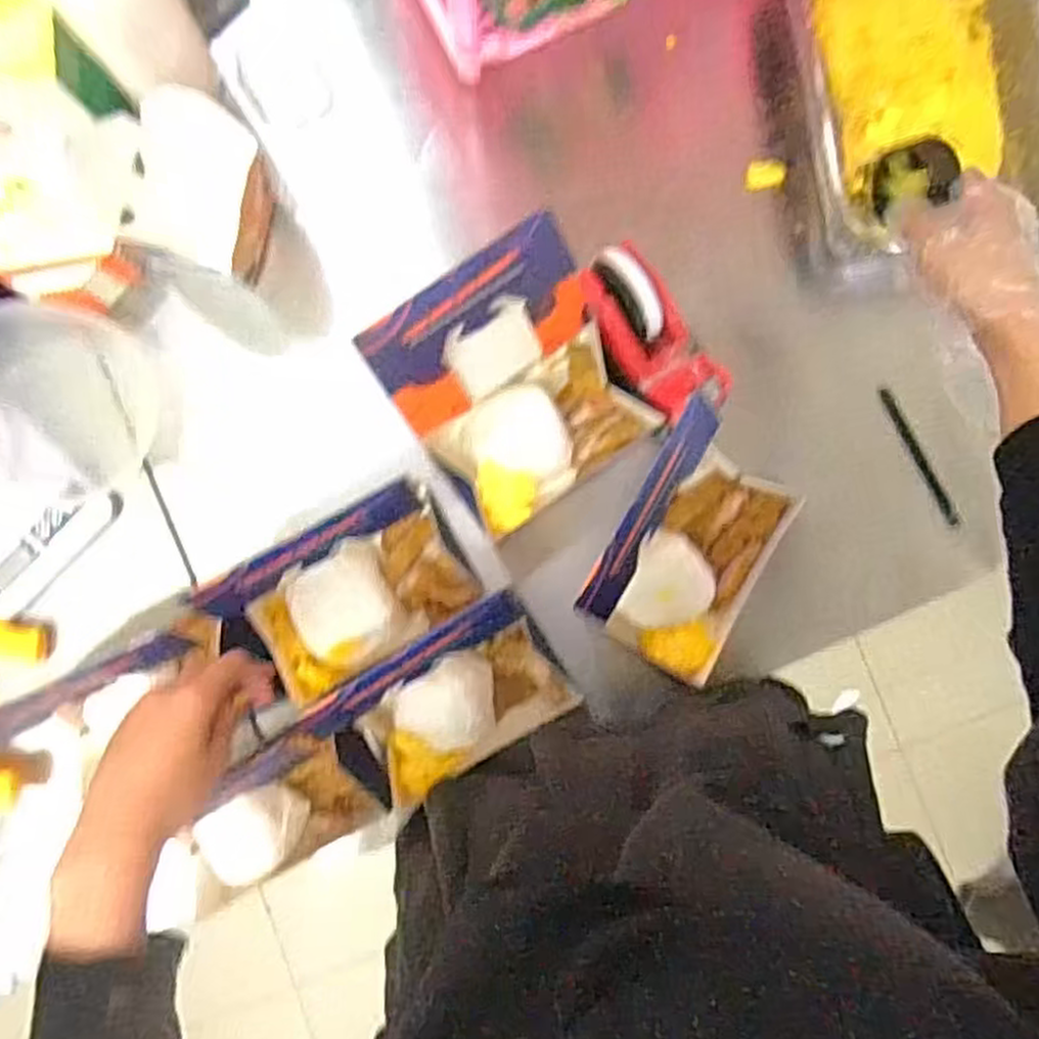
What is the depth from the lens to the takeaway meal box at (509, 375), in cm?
62.3
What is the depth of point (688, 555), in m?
0.547
